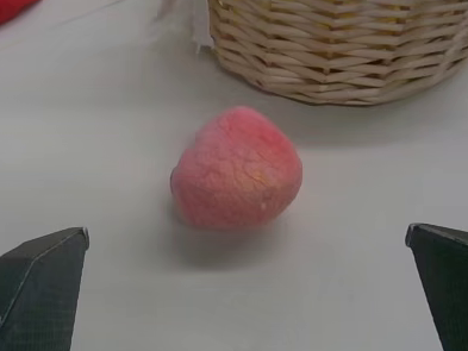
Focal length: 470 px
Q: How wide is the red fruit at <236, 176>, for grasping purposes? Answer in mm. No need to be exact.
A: 59 millimetres
